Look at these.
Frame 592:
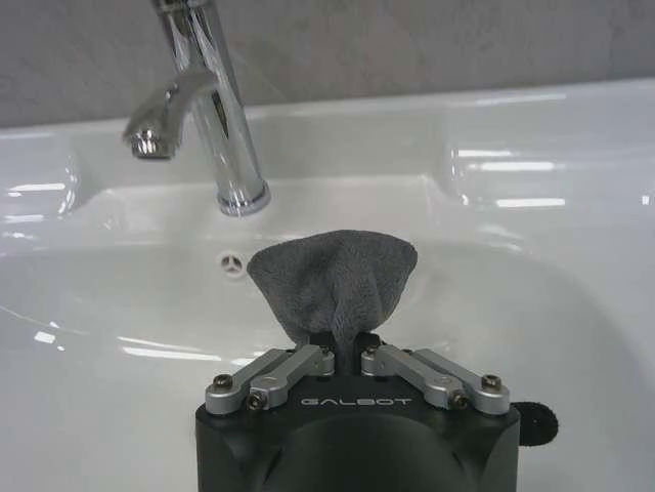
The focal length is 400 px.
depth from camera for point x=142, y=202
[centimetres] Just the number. 38.5
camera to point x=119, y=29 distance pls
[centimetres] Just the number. 35.0
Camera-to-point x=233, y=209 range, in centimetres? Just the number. 34.4
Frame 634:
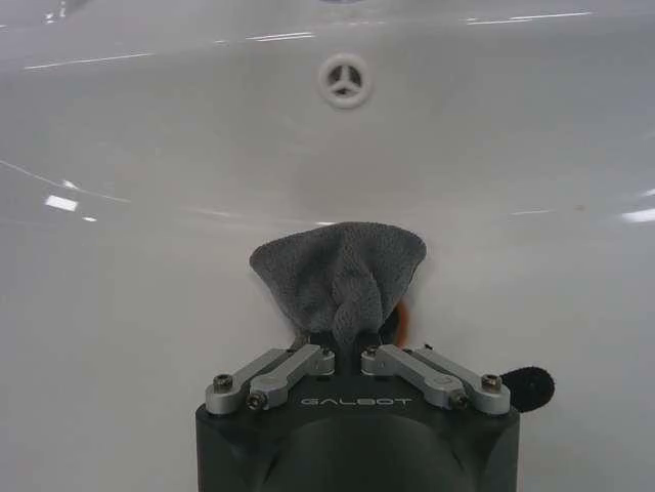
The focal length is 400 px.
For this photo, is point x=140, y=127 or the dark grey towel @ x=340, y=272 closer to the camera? dark grey towel @ x=340, y=272
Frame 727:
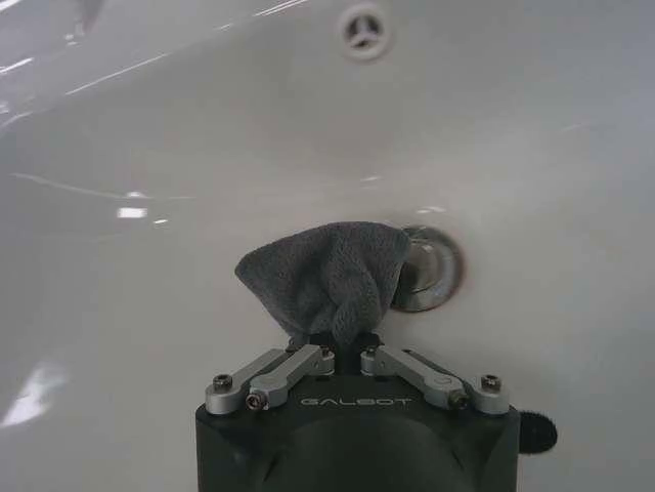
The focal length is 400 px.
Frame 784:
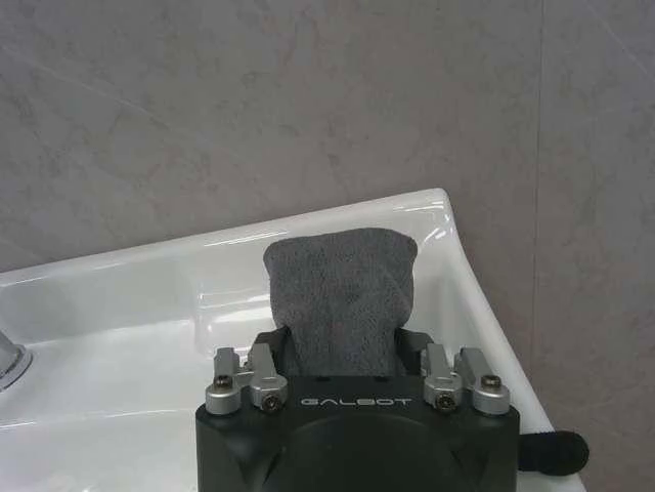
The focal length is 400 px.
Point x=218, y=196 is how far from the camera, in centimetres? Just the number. 33.3
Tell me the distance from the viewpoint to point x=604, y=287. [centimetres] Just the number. 37.5
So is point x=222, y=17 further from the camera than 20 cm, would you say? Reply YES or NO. YES
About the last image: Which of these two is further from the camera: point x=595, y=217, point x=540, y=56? point x=595, y=217
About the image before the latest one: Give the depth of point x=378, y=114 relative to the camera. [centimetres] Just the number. 22.7
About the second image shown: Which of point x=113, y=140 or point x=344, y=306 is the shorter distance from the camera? point x=344, y=306
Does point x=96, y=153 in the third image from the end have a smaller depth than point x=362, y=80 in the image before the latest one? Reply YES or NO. NO
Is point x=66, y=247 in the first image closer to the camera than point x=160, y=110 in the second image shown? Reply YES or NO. NO
